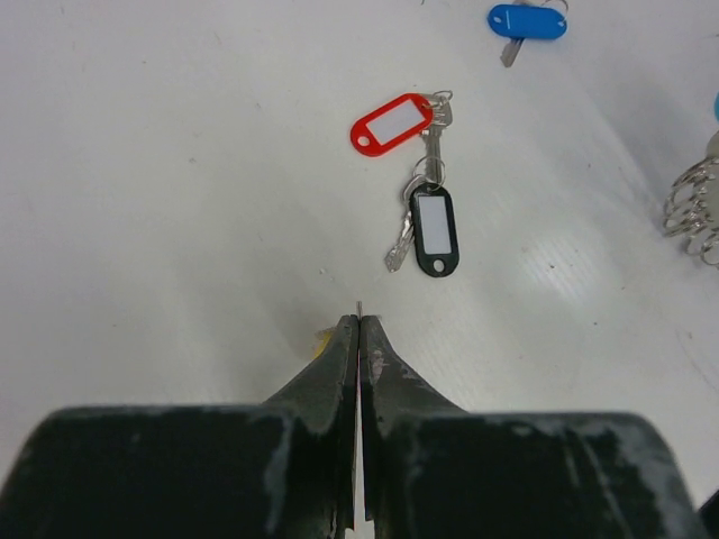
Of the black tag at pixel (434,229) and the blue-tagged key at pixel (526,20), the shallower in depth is the black tag.
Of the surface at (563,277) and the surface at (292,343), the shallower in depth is the surface at (292,343).
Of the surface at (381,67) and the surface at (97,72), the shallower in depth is the surface at (97,72).
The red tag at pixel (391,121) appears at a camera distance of 0.227 m.
